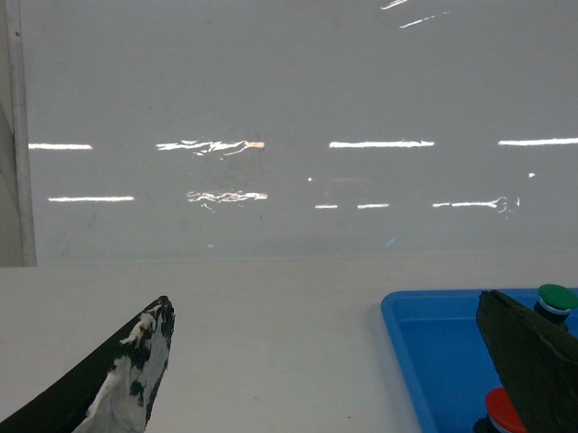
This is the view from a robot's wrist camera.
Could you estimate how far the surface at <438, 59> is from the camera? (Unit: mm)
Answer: 588 mm
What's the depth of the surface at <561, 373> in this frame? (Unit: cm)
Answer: 7.2 cm
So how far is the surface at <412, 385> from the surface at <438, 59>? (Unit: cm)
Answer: 49.2 cm
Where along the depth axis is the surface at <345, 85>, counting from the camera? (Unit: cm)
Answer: 58.7 cm
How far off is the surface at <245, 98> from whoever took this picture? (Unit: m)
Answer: 0.583 m
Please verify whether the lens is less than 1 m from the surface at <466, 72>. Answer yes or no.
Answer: Yes
